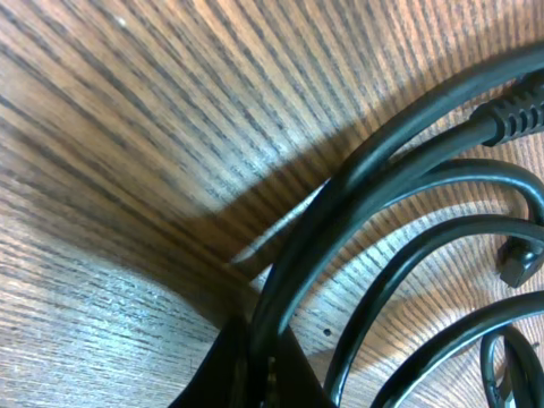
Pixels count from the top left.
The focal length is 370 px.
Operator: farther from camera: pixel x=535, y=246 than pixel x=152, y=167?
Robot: yes
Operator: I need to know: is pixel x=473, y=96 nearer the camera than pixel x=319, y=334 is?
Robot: yes
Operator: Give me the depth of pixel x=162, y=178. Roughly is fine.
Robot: 6 cm
